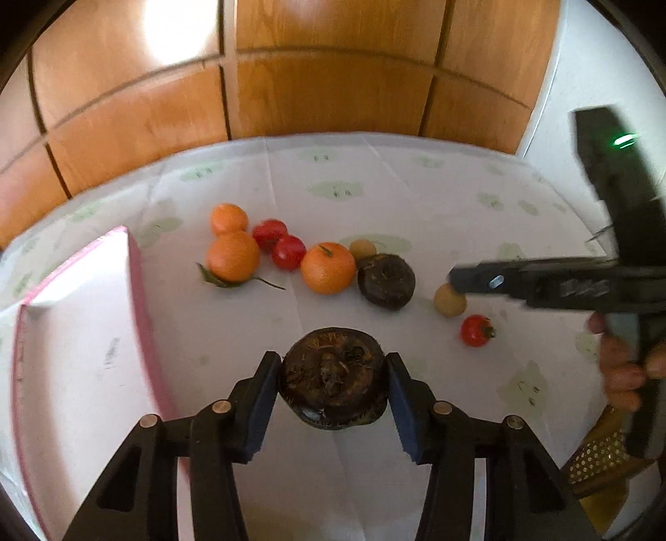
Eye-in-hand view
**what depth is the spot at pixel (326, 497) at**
11.0 cm

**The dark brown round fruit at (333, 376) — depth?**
9.8 cm

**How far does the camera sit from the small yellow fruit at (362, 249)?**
20.5 cm

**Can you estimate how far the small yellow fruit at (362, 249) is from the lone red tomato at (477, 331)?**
11.1 cm

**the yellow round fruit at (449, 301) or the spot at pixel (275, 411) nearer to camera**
the spot at pixel (275, 411)

